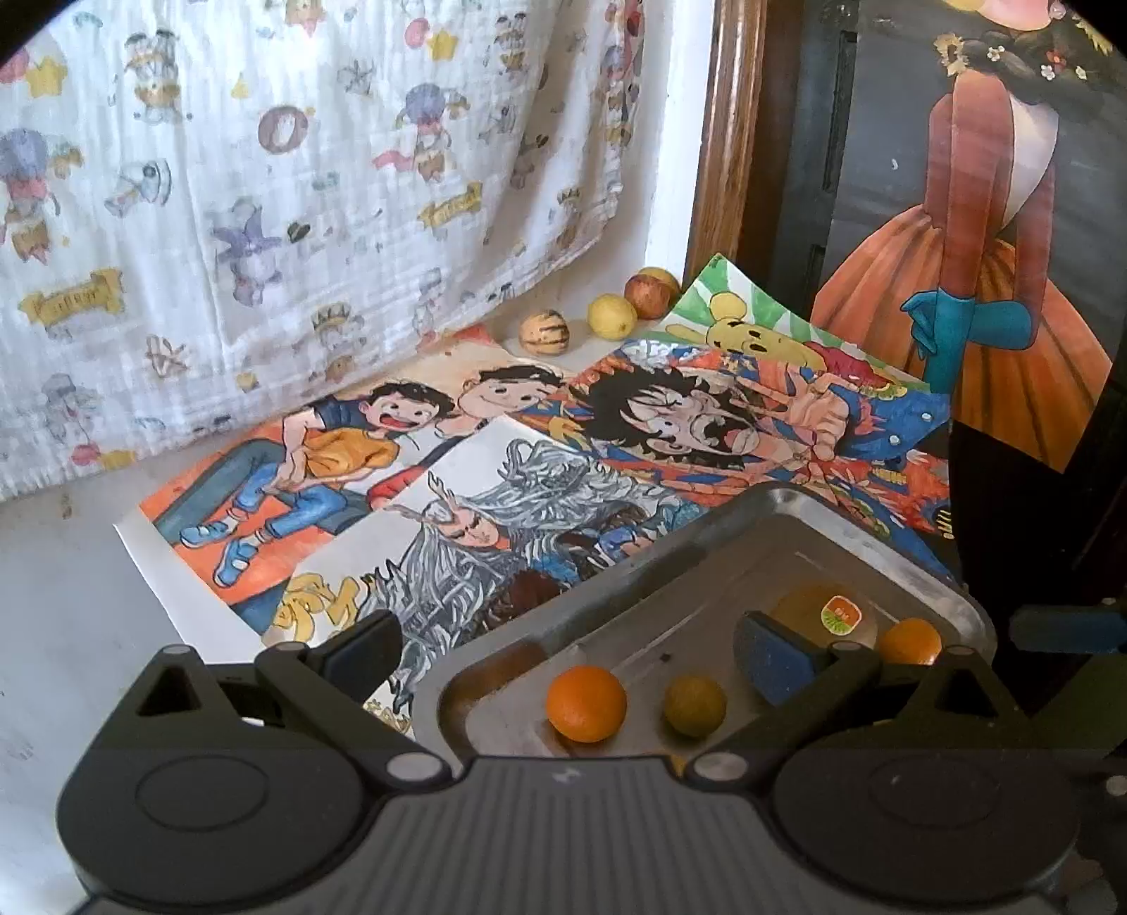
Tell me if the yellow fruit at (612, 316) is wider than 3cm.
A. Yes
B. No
A
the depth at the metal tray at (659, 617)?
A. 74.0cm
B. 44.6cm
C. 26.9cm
C
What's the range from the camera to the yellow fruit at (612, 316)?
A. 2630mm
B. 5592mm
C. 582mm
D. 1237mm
C
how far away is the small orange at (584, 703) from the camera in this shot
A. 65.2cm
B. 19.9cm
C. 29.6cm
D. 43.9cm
B
